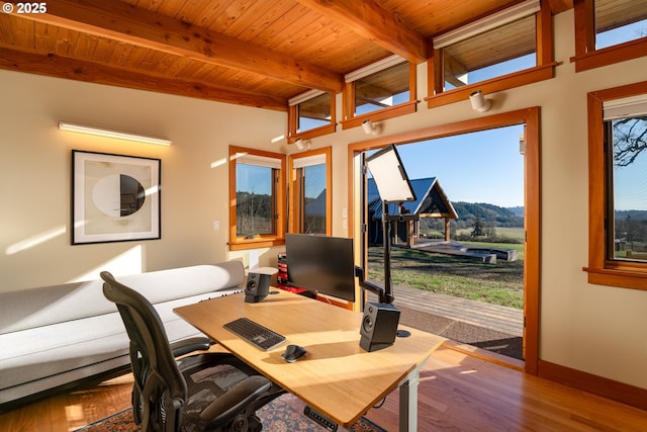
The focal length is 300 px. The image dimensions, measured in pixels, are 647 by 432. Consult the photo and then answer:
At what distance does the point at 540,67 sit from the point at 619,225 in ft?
4.21

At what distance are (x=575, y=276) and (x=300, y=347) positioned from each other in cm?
213

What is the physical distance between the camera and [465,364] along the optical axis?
264 cm

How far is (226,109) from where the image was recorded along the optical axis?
392cm

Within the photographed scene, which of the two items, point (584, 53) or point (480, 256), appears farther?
point (480, 256)

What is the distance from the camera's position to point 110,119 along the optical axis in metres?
3.08

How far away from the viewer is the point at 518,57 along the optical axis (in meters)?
2.55

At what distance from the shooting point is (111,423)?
6.29ft

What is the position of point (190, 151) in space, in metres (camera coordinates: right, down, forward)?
(-1.58, -0.77, 3.61)

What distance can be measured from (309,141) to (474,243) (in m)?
4.99

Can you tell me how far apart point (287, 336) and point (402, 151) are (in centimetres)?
517

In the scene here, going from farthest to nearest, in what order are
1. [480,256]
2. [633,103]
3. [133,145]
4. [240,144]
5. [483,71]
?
[480,256], [240,144], [133,145], [483,71], [633,103]

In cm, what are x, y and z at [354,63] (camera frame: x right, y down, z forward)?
(35, -173, 345)

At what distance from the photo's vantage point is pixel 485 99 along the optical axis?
258cm

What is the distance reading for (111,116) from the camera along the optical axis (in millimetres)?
3082

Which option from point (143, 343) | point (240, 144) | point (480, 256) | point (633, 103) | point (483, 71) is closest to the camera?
point (143, 343)

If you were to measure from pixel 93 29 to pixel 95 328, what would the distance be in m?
2.23

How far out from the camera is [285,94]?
434 cm

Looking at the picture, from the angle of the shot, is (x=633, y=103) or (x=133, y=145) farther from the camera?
(x=133, y=145)

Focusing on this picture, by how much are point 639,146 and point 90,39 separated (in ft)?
14.4

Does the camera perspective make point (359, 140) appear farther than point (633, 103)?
Yes

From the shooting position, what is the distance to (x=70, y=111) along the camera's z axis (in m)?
2.87

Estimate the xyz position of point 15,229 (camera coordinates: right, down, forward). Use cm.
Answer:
(-266, 11, 262)
